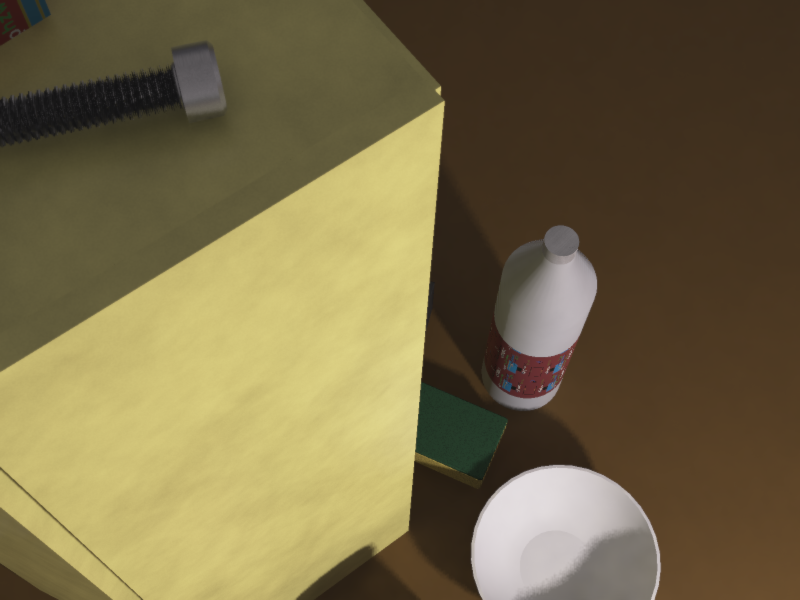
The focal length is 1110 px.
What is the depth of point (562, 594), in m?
1.127
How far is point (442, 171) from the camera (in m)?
1.344
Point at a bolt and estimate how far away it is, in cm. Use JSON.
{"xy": [119, 98], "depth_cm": 44.1}
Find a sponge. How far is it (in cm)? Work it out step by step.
Pixel: (456, 436)
Edges: (436, 470), (465, 400)
Apparent span = sqrt((465 - 436)^2 + (470 - 400)^2) = 76 px
Physical span: about 8.0 cm
Depth = focal length * physical span / apparent span = 1110 * 8.0 / 76 = 116.8 cm
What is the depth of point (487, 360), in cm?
117.3
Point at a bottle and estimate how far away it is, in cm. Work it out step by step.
Pixel: (537, 319)
Edges: (496, 303), (580, 331)
Apparent span = sqrt((580 - 496)^2 + (331 - 303)^2) = 89 px
Physical span: about 8.3 cm
Depth = focal length * physical span / apparent span = 1110 * 8.3 / 89 = 103.5 cm
